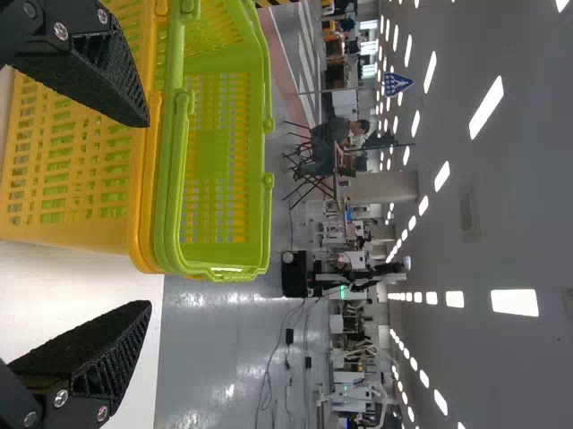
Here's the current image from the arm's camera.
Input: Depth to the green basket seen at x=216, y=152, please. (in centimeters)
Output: approx. 52 cm
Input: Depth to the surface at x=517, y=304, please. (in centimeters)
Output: approx. 384 cm
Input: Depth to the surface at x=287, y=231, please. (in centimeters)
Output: approx. 497 cm
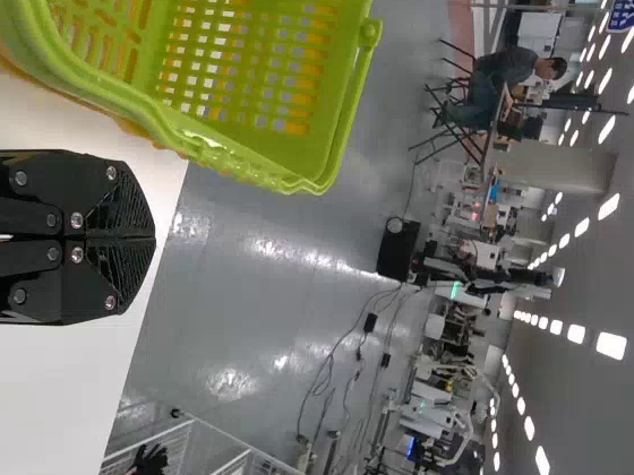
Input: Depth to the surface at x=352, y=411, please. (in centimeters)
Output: approx. 495 cm
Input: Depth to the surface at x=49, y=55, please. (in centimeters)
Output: approx. 13 cm
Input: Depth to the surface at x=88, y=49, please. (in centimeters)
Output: approx. 34 cm
